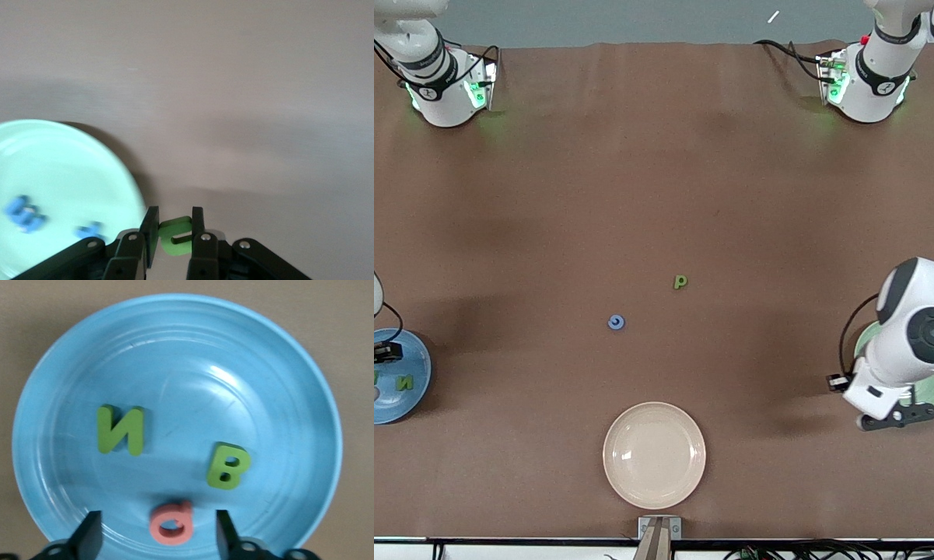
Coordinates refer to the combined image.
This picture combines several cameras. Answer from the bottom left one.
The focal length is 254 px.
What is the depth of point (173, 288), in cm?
14.6
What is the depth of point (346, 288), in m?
0.144
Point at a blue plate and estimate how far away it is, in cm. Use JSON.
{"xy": [278, 400], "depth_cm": 15.1}
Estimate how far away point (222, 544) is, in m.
0.129
